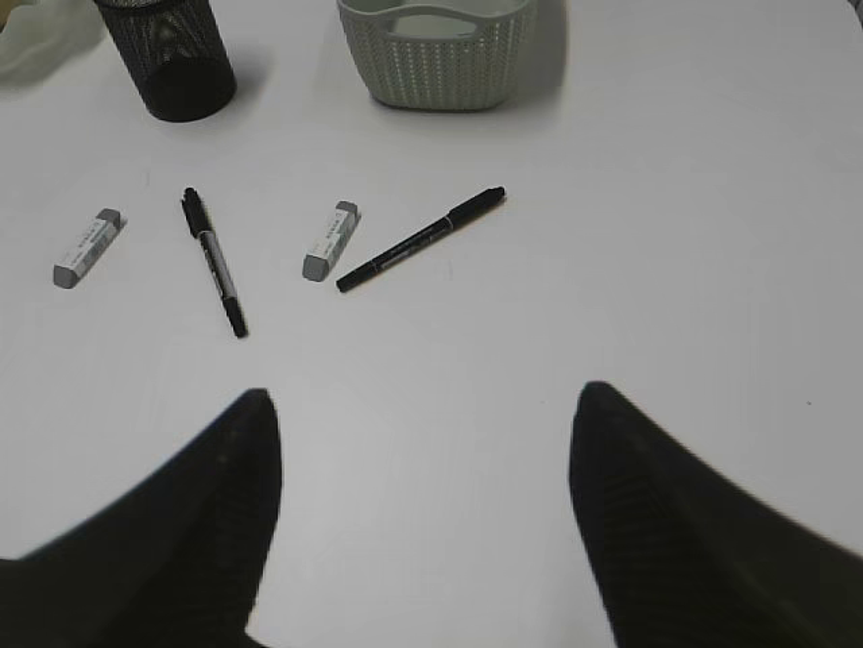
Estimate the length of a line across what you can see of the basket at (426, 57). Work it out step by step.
Physical size ≈ 12.9 cm
Opposite edges: (352, 55), (525, 55)
Size in pixels = 525 − 352 = 173 px
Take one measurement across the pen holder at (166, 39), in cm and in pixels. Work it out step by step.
Physical size ≈ 7.4 cm
Opposite edges: (129, 68), (216, 28)
Size in pixels = √((216 − 129)² + (68 − 28)²) = 96 px
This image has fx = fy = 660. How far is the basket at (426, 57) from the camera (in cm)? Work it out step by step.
Depth = focal length × physical size / size in pixels = 660 × 12.9 / 173 = 49.2 cm
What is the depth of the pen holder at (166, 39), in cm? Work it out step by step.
Depth = focal length × physical size / size in pixels = 660 × 7.4 / 96 = 50.9 cm
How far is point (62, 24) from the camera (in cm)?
61.3
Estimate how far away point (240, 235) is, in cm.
46.5
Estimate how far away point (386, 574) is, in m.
0.33
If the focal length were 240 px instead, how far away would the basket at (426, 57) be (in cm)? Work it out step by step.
Depth = focal length × physical size / size in pixels = 240 × 12.9 / 173 = 17.9 cm
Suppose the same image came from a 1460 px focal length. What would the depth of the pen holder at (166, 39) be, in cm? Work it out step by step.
Depth = focal length × physical size / size in pixels = 1460 × 7.4 / 96 = 112.5 cm
